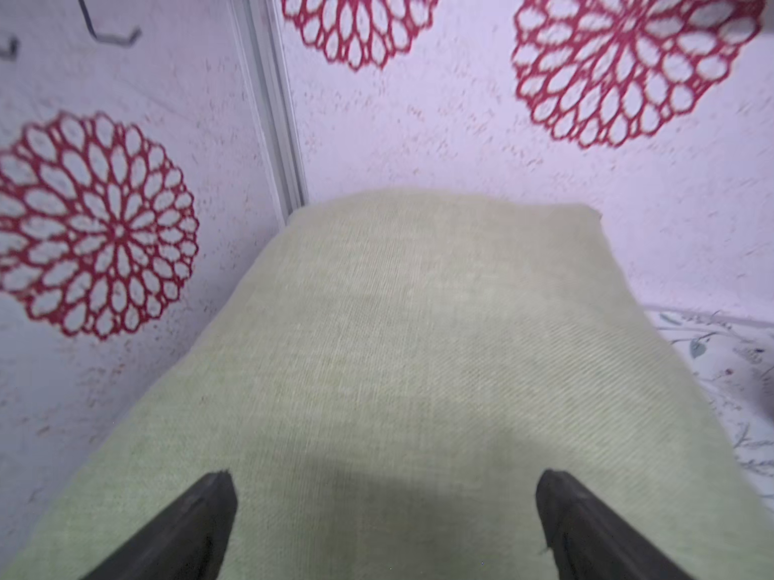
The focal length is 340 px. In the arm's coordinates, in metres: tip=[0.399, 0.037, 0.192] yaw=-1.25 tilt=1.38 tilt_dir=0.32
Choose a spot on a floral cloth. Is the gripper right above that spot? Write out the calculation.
Floral cloth: at (752, 373)
Going straight down, the gripper lands at: (399, 567)
Error right in the picture ≈ 0.347 m
Error up in the picture ≈ 0.173 m
Picture right, in the arm's axes = (cos(yaw), sin(yaw)) = (cos(-1.25), sin(-1.25)) = (0.315, -0.949)
Picture up, in the arm's axes = (-sin(yaw), cos(yaw)) = (0.949, 0.315)
Move = error right * picture right + error up * picture up = 0.347 * (0.315, -0.949) + 0.173 * (0.949, 0.315) = (0.273, -0.275) m
Goal = tip + move = (0.399, 0.037) + (0.273, -0.275) = (0.672, -0.238) m
Distance to move = sqrt(0.273^2 + (-0.275)^2) = 0.387 m
Lined up (within 0.02 m)? 0.387 >= 0.02, so no
